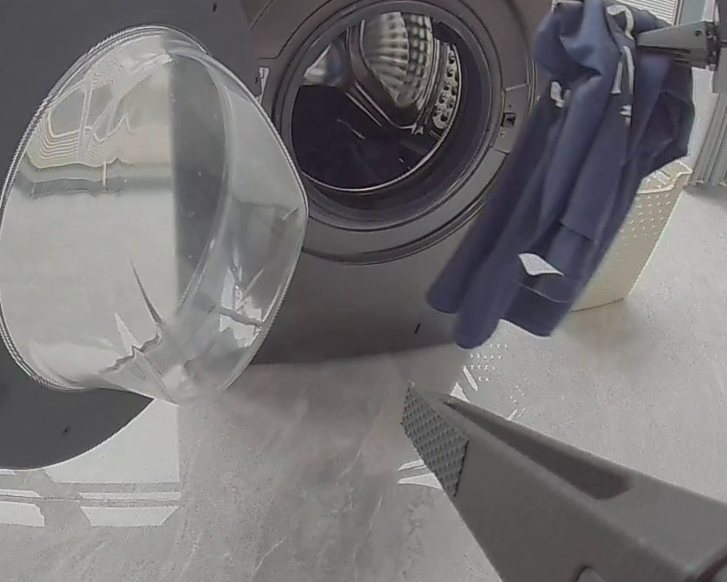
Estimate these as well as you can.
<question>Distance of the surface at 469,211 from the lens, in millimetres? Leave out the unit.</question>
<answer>748</answer>
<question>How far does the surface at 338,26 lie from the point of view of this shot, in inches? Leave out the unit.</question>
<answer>19.1</answer>
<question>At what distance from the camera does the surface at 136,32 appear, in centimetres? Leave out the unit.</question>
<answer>23.4</answer>
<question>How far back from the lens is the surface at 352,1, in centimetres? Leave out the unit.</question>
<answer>47.8</answer>
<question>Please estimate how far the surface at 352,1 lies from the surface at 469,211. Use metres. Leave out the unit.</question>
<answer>0.381</answer>
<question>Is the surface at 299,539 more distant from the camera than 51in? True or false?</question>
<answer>false</answer>
